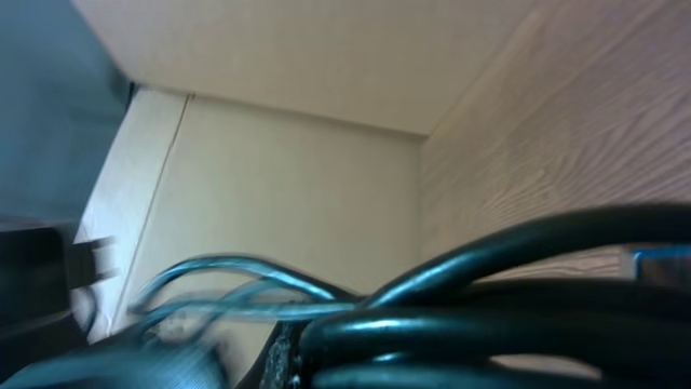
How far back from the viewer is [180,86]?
83.2cm

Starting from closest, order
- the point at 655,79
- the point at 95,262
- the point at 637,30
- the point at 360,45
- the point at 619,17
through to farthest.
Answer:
the point at 95,262 → the point at 655,79 → the point at 637,30 → the point at 619,17 → the point at 360,45

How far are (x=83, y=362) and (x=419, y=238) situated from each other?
830mm

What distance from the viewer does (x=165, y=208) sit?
833 millimetres

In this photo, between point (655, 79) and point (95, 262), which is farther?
point (655, 79)

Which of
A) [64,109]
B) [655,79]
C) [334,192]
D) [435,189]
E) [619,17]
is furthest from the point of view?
[64,109]

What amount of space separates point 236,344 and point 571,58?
2.572 feet

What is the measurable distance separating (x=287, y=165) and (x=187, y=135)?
0.874ft

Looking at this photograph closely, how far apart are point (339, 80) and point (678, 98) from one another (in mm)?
555

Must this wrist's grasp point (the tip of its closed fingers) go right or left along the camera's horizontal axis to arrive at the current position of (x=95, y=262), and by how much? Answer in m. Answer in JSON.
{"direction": "left", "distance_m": 0.125}

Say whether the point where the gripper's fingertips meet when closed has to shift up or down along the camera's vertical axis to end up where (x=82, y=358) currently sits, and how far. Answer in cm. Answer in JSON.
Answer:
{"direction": "down", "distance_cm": 2.6}

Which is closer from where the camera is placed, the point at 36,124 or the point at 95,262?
the point at 95,262

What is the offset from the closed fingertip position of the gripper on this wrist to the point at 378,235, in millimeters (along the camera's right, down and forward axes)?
(93, 73, 801)

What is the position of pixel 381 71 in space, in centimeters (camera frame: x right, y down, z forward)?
(7.9, -24.1, 69.8)

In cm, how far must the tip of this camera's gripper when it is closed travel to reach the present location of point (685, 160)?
34.0

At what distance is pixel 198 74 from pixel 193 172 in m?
0.24

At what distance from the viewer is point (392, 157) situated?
3.160ft

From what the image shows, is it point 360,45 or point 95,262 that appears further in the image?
point 360,45

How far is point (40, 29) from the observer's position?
123.4 cm

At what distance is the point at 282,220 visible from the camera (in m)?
0.87

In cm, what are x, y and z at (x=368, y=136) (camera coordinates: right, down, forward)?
(7.3, -15.4, 97.0)

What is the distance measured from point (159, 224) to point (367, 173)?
52.8cm

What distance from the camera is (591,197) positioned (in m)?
0.37

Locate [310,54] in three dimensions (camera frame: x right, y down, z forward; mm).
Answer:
(-61, -266, 674)

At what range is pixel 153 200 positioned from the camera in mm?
836

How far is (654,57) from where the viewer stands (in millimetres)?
318

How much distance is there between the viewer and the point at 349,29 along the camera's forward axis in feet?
1.98
